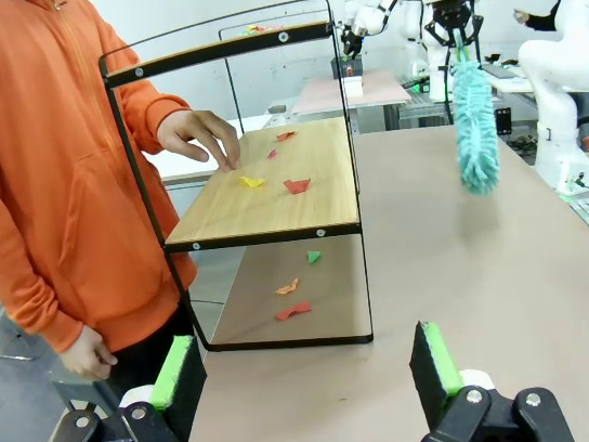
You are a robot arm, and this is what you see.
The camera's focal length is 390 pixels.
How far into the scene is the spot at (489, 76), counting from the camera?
It's about 2.039 metres away.
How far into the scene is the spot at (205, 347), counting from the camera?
It's about 0.469 metres away.
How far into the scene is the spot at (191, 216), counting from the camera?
It's about 0.436 metres away.
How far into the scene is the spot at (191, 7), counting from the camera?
It's about 2.728 metres away.
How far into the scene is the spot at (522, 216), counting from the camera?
It's about 0.601 metres away.
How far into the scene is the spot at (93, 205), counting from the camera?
It's about 0.493 metres away.
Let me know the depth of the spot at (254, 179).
Roughly 0.499 metres from the viewpoint.
